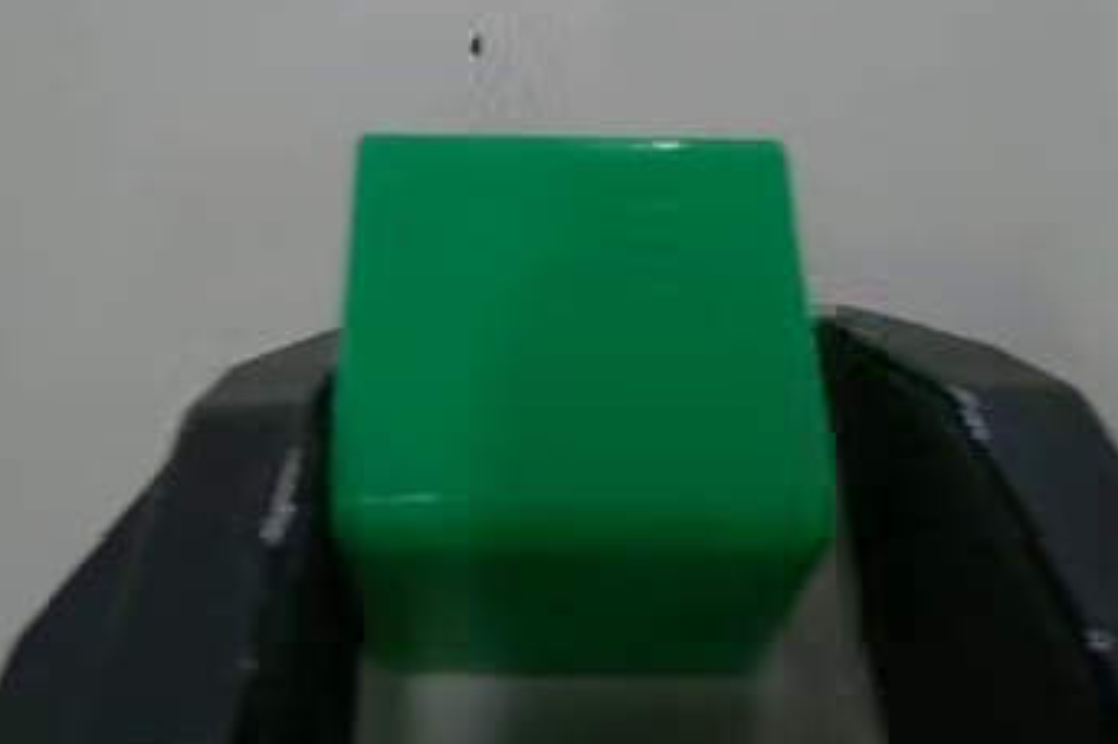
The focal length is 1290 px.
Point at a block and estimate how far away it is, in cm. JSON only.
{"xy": [581, 437], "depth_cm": 7.3}
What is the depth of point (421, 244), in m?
0.082
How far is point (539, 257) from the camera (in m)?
0.081
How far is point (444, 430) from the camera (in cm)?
7.4
